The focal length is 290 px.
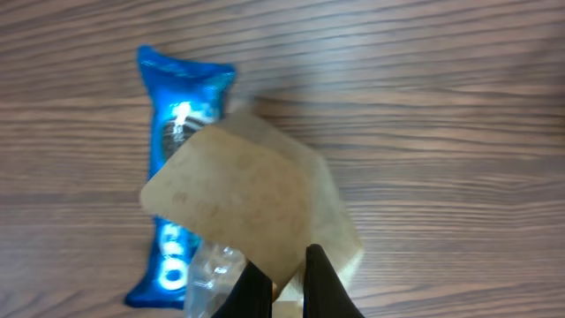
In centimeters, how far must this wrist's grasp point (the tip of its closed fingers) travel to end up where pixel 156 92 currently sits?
13.3

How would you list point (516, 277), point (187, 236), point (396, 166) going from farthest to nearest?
point (516, 277) → point (396, 166) → point (187, 236)

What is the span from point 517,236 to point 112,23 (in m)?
0.349

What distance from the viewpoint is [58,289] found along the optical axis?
0.252 m

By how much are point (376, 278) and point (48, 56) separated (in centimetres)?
30.6

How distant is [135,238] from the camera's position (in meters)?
0.239

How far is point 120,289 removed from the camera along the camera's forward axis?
0.823ft

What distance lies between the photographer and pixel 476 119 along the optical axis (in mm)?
209

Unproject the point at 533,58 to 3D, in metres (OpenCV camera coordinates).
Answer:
(0.175, -0.070, 0.198)

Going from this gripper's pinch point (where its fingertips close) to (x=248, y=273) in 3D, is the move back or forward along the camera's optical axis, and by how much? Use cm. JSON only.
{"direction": "back", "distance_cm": 2.1}

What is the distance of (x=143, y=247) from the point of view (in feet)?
0.789

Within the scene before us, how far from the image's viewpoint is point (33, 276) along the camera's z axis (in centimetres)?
25.0

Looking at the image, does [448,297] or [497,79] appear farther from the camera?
[448,297]

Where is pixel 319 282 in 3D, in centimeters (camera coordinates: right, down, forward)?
(0.8, 2.8, 6.6)

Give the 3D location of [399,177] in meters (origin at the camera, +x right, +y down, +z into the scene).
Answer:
(0.090, 0.013, 0.221)

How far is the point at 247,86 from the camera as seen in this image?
0.207 meters

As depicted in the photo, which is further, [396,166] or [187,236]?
[396,166]

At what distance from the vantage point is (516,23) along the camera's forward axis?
0.633 ft

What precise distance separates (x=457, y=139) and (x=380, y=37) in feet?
0.311

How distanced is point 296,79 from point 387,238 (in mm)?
146

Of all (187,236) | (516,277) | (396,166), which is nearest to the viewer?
(187,236)

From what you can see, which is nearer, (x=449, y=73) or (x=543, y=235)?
(x=449, y=73)

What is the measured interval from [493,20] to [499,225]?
15.5 cm

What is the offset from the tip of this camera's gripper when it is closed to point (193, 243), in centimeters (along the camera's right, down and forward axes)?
(-6.1, 2.4, 10.3)

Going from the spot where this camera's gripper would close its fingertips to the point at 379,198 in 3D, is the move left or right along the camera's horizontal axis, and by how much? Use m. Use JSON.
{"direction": "right", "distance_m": 0.076}

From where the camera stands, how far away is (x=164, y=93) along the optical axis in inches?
6.87

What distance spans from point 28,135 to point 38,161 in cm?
2.1
